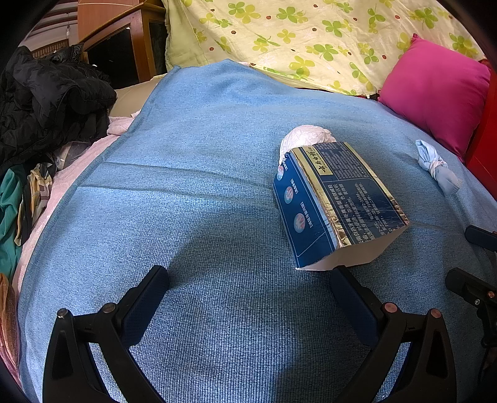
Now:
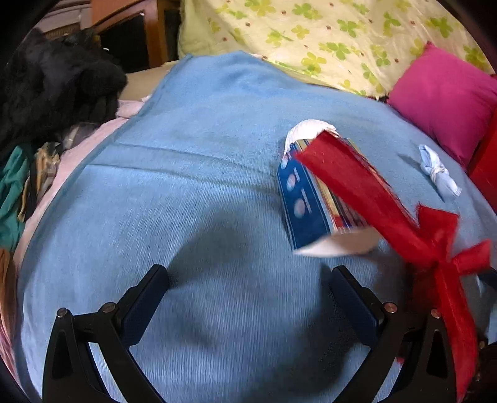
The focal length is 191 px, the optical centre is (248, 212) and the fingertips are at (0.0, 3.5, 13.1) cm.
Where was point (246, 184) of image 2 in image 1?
[241, 198]
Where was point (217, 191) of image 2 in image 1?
[212, 207]
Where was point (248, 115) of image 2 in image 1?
[239, 125]
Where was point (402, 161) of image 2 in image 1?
[399, 159]
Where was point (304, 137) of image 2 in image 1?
[299, 144]
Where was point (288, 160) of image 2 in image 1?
[284, 171]
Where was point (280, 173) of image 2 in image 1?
[276, 184]
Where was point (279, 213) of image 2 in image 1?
[278, 226]
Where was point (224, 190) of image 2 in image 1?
[219, 206]
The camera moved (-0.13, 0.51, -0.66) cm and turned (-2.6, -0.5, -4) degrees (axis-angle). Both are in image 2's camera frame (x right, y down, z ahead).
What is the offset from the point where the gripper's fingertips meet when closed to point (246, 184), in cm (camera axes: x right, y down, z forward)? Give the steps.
Same point in image 1: (241, 198)
Lens distortion: small
Corrected for the turn = (241, 198) rotated by (2.6, 0.5, 4) degrees = (244, 189)
Parallax in y = 189 - 184 = 5 px, too small to triangulate
Depth ≈ 15.5 cm
Right of the camera = (x - centre x) × depth / focal length = (246 - 248) × 15.5 / 191 = -0.2 cm
Down from the camera = (y - centre y) × depth / focal length = (184 - 212) × 15.5 / 191 = -2.3 cm
From the fingertips = (right, down, depth) - fingertips = (-0.2, -2.3, 15.5) - (0.0, 3.5, 13.1) = (-0.2, -5.8, 2.4) cm
Between the fingers? no
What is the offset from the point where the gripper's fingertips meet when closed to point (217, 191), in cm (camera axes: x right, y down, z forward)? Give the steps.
Same point in image 1: (212, 207)
Lens distortion: small
Corrected for the turn = (212, 207) rotated by (2.6, 0.5, 4) degrees = (214, 196)
Parallax in y = 196 - 191 = 5 px, too small to triangulate
Depth ≈ 15.0 cm
Right of the camera = (x - centre x) × depth / focal length = (217 - 248) × 15.0 / 191 = -2.4 cm
Down from the camera = (y - centre y) × depth / focal length = (191 - 212) × 15.0 / 191 = -1.6 cm
From the fingertips = (right, down, depth) - fingertips = (-2.4, -1.6, 15.0) - (0.0, 3.5, 13.1) = (-2.4, -5.1, 1.9) cm
Between the fingers? no
